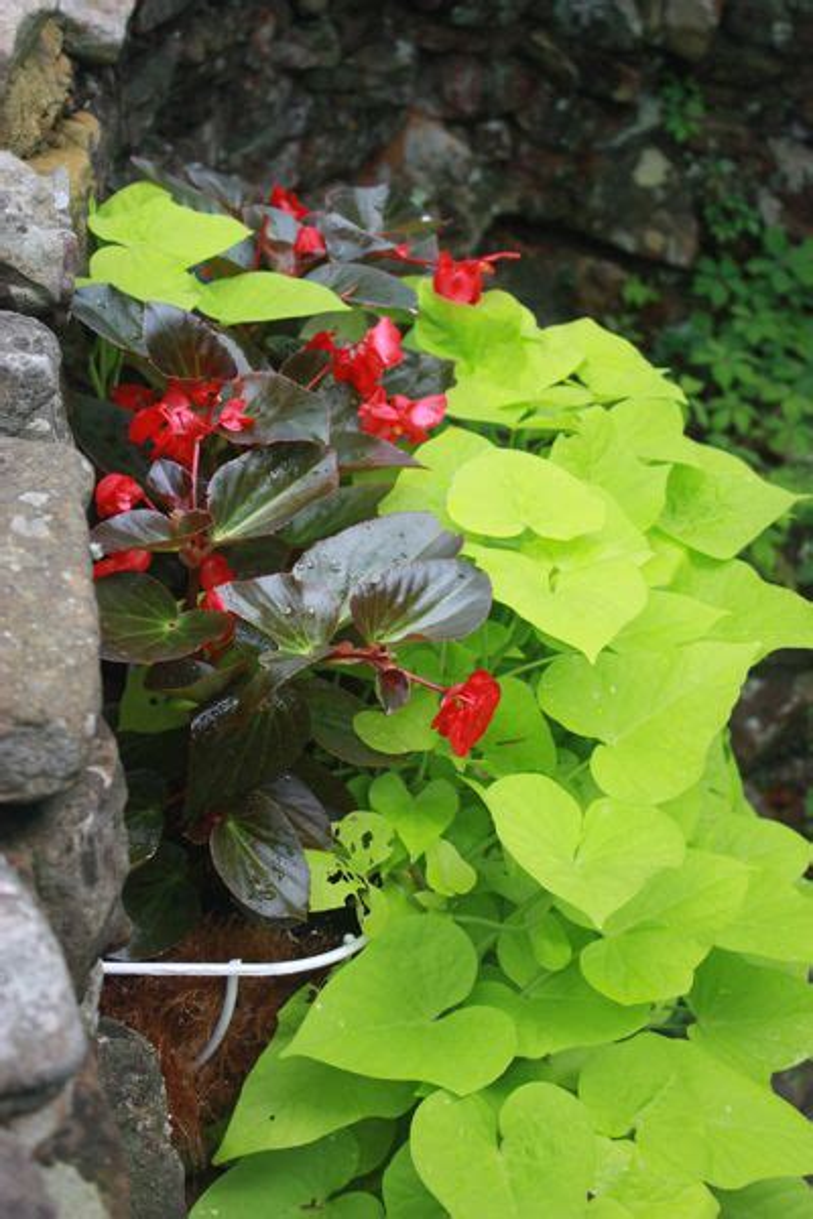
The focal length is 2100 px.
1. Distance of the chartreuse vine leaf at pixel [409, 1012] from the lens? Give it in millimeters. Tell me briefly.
I'd say 938 millimetres.
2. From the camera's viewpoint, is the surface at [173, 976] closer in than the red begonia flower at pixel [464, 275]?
Yes.
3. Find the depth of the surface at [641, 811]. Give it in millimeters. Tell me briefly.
944 millimetres or so.
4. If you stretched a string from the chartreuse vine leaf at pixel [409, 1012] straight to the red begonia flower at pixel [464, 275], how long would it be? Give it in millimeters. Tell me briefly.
I'd say 455 millimetres.
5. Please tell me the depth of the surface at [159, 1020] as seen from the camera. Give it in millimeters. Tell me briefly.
I'd say 965 millimetres.
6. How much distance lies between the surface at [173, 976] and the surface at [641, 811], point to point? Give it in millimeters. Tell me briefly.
approx 231 millimetres
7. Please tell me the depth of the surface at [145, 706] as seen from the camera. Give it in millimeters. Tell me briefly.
I'd say 996 millimetres.
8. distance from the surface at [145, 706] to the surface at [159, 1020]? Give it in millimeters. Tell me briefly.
Best guess: 147 millimetres.
